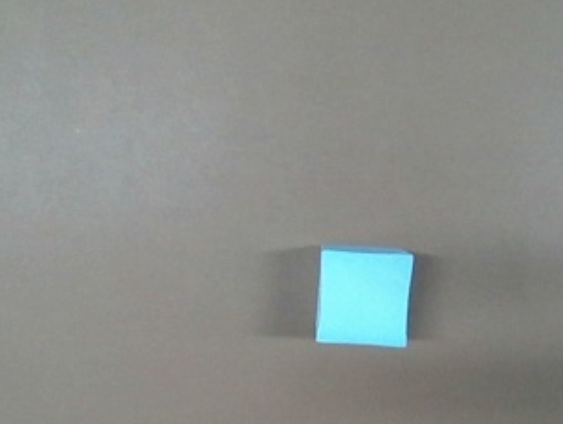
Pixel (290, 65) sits 0.522 m from the camera.
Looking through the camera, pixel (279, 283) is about 0.523 m away.
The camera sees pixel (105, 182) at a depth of 0.526 m.
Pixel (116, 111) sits 0.525 m from the camera.
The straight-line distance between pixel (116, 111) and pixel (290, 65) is 0.130 m.
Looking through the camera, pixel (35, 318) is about 0.528 m away.
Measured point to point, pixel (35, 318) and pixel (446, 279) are 0.307 m apart.
